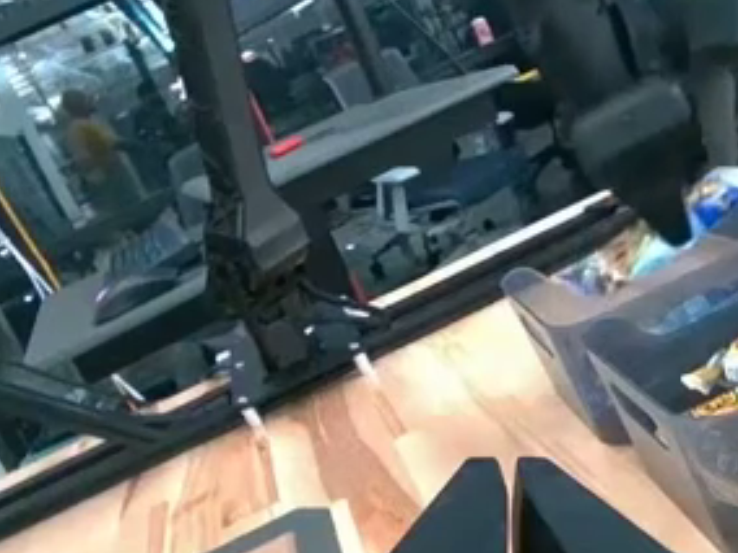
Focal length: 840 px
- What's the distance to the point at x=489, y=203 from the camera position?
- 326.4cm
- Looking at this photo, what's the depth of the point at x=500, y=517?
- 8.1cm
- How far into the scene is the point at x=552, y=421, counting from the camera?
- 51.5cm
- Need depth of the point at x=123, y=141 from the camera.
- 356.0cm
